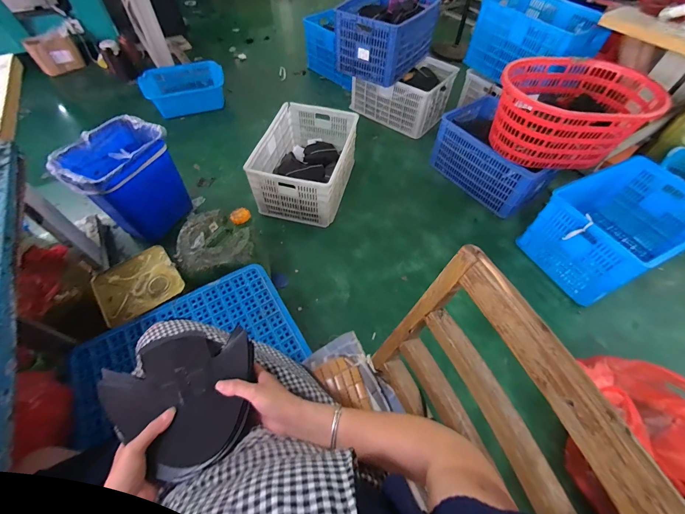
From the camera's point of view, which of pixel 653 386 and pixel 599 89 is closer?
pixel 653 386

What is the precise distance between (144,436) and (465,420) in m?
0.458

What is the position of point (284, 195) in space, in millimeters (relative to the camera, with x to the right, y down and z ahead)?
(-281, -297, 1443)

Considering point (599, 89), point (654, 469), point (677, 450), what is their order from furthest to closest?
point (599, 89), point (677, 450), point (654, 469)

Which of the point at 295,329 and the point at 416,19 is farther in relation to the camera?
the point at 416,19

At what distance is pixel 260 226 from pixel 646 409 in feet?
5.530

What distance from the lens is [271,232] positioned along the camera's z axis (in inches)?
59.04

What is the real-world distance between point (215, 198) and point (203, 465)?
4.969 feet

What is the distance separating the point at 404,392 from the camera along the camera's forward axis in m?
0.578

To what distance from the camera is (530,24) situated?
5.417ft

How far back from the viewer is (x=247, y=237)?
1.084 meters

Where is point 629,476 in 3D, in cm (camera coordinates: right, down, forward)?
(24.2, 18.5, 25.0)

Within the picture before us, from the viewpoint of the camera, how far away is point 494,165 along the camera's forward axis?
1515 mm

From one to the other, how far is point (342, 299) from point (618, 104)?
1586 millimetres

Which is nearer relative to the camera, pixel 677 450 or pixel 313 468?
pixel 313 468

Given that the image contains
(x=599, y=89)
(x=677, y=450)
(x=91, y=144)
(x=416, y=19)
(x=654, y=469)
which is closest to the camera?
(x=654, y=469)

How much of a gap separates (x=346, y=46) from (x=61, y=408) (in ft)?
6.821

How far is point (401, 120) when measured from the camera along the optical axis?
2.013 meters

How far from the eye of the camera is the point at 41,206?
105.5 cm

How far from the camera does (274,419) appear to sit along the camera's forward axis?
16.28 inches

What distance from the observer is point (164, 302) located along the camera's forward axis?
0.968 m

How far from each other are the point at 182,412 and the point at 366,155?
1736mm

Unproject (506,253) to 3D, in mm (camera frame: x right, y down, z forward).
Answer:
(824, -16, 1493)
